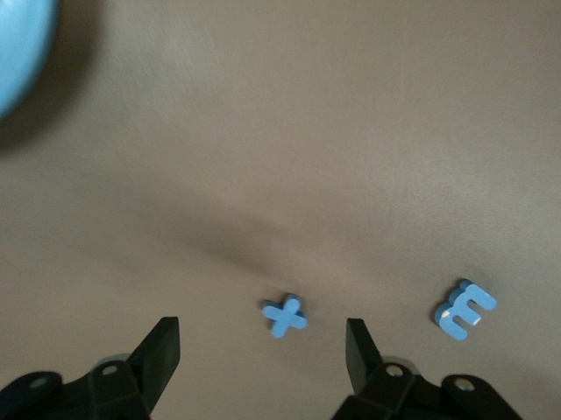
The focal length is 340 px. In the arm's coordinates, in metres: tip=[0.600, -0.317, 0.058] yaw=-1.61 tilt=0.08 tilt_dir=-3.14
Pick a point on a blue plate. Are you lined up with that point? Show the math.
Blue plate: at (28, 21)
Where the gripper would land: (267, 291)
Offset right in the image: about -0.118 m
Offset up in the image: about 0.160 m
Image right, in the arm's axes = (cos(yaw), sin(yaw)) = (cos(-1.61), sin(-1.61)) = (-0.039, -0.999)
Image up, in the arm's axes = (-sin(yaw), cos(yaw)) = (0.999, -0.039)
Move = offset right * image right + offset up * image up = -0.118 * (-0.039, -0.999) + 0.160 * (0.999, -0.039) = (0.164, 0.112) m
Goal = tip + move = (0.600, -0.317) + (0.164, 0.112) = (0.764, -0.205) m
Distance to move = sqrt(0.164^2 + 0.112^2) = 0.199 m
Lined up (within 0.02 m)? 0.199 >= 0.02, so no
